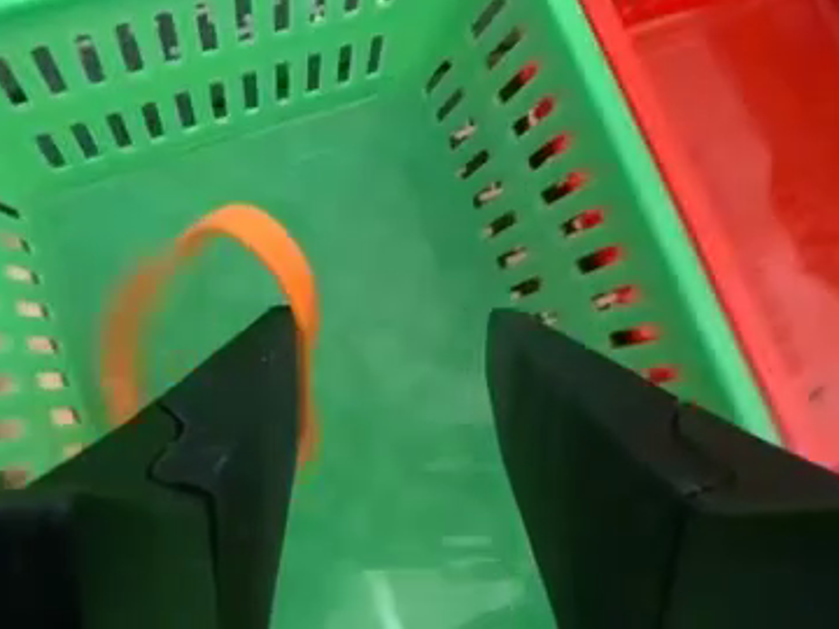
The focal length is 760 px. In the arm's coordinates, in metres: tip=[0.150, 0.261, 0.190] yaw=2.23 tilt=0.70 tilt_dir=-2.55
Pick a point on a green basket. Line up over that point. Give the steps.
Green basket: pixel (164, 3)
Going straight down, the gripper lands at: (364, 393)
Offset right in the picture ≈ -0.038 m
Offset up in the picture ≈ 0.054 m
Picture right, in the arm's axes = (cos(yaw), sin(yaw)) = (cos(2.23), sin(2.23)) = (-0.612, 0.790)
Picture up, in the arm's axes = (-sin(yaw), cos(yaw)) = (-0.790, -0.612)
Move = offset right × picture right + offset up × picture up = -0.038 × (-0.612, 0.790) + 0.054 × (-0.790, -0.612) = (-0.019, -0.063) m
Target = tip + move = (0.150, 0.261) + (-0.019, -0.063) = (0.131, 0.198) m
Length of the move = √((-0.019)² + (-0.063)²) = 0.066 m
Lined up before moving (within 0.02 m)? 0.066 ≥ 0.02, so no
